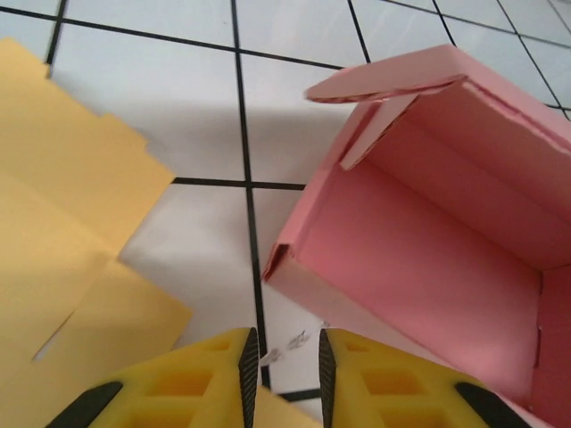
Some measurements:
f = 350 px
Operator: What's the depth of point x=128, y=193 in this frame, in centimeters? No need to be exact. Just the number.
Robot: 14
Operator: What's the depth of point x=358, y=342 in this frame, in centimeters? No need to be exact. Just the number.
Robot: 8
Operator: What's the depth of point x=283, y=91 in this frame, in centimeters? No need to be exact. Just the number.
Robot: 22
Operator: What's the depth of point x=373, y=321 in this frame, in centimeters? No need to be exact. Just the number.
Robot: 14
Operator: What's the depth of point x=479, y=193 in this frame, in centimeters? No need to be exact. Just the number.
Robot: 19
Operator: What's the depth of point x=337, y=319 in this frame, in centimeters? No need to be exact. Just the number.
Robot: 15
